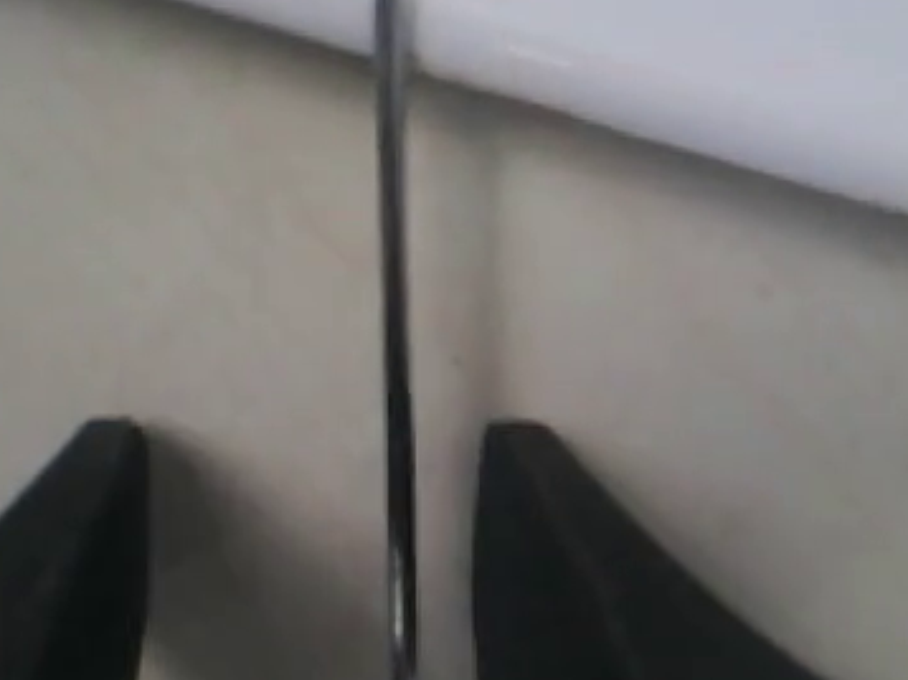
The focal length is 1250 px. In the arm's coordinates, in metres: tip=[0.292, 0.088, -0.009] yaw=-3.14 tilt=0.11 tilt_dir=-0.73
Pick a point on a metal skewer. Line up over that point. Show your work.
Metal skewer: at (391, 41)
Going straight down, the gripper lands at: (320, 491)
Error right in the picture ≈ 0.005 m
Error up in the picture ≈ 0.046 m
Picture right, in the arm's axes = (cos(yaw), sin(yaw)) = (cos(-3.14), sin(-3.14)) = (-1.000, -0.002)
Picture up, in the arm's axes = (-sin(yaw), cos(yaw)) = (0.002, -1.000)
Move = error right × picture right + error up × picture up = 0.005 × (-1.000, -0.002) + 0.046 × (0.002, -1.000) = (-0.005, -0.046) m
Target = tip + move = (0.292, 0.088) + (-0.005, -0.046) = (0.287, 0.042) m
Length of the move = √((-0.005)² + (-0.046)²) = 0.046 m
Lined up before the move (within 0.02 m)? 0.046 ≥ 0.02, so no
